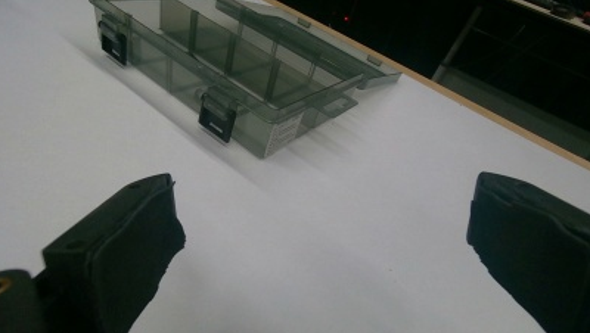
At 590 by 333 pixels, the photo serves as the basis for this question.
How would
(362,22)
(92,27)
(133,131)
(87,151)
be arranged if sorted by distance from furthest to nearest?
(362,22)
(92,27)
(133,131)
(87,151)

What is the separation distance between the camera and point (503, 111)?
4.972 feet

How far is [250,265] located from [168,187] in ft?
0.293

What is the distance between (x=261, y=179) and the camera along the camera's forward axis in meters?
0.206

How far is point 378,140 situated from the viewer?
0.283 m

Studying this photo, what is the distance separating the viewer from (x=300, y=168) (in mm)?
224

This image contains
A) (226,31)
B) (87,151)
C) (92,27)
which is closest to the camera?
(87,151)

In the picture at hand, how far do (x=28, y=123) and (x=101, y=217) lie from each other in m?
0.170

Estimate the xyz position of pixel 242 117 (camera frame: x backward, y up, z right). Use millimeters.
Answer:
(-205, 32, -34)

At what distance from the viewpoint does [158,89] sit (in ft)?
0.811

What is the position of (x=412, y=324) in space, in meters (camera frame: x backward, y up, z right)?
(-0.162, -0.081, 0.060)

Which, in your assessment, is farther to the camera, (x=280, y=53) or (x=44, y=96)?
(x=280, y=53)

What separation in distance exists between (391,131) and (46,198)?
263 millimetres

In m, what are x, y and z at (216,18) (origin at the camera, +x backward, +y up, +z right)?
(-0.352, 0.164, -0.087)

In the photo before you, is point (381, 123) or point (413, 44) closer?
point (381, 123)

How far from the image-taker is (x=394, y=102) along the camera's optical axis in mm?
354

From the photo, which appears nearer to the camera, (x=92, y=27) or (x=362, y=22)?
(x=92, y=27)

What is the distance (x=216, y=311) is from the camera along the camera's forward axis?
13.8cm

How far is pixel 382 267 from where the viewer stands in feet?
0.601

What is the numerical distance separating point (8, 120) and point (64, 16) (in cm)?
16.1

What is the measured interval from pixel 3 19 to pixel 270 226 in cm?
28.2

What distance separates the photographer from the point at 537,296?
0.069 meters
